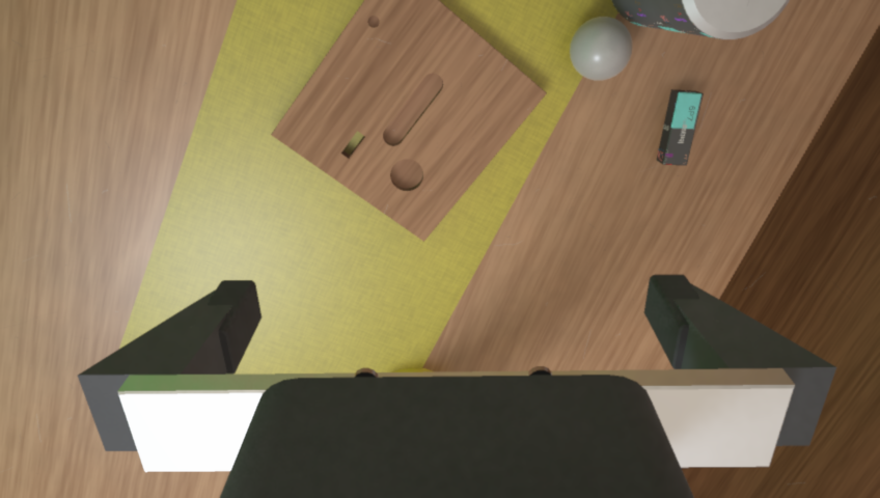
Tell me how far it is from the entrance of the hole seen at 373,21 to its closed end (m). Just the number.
0.004
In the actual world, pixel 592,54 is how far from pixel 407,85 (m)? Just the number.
0.130
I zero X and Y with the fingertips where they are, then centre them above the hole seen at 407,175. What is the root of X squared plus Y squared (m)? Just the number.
0.053
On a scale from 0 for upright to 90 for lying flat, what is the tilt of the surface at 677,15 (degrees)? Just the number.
0
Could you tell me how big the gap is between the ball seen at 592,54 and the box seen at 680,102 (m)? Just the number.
0.053
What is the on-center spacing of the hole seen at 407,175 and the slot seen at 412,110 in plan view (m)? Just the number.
0.049
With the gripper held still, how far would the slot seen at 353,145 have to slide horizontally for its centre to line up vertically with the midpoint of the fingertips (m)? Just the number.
0.051
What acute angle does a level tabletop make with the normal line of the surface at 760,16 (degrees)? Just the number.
90
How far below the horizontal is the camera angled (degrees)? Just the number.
66
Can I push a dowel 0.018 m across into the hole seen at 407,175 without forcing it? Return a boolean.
true
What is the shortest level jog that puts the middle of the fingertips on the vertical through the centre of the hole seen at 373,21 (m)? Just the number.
0.061
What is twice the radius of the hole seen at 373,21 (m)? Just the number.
0.008
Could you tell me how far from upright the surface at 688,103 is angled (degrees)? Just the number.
90
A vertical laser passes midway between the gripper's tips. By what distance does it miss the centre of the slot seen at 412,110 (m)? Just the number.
0.005
